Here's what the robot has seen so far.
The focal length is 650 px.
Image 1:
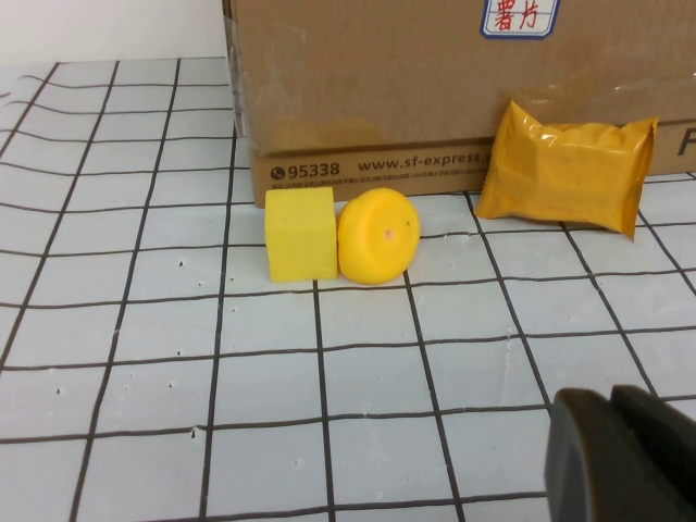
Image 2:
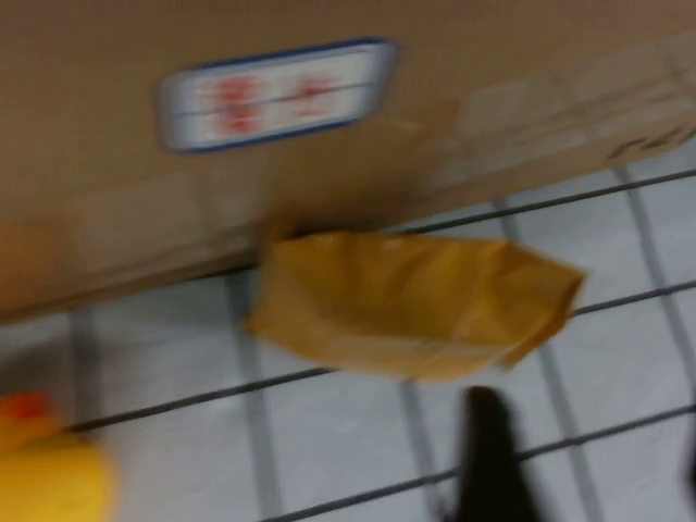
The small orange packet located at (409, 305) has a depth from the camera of 16.6 centimeters.
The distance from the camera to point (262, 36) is 10.1 centimeters.
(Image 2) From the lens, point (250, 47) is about 10.3 centimeters away.
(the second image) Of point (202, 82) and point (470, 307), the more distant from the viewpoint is point (470, 307).
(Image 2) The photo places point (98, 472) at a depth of 16.8 centimeters.
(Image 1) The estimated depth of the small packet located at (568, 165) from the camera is 34.6 centimeters.
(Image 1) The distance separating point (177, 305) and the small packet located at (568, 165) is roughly 21.4 centimeters.
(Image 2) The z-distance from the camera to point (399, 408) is 21.0 centimeters.
